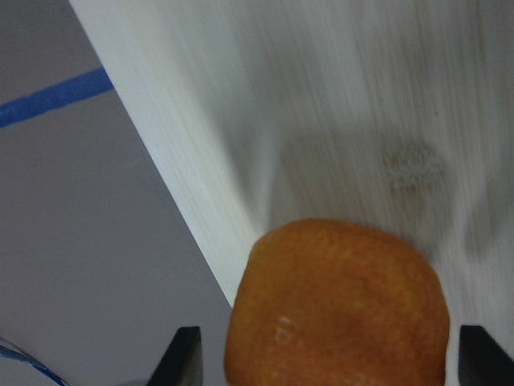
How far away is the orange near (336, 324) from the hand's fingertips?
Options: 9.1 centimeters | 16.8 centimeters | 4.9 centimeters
4.9 centimeters
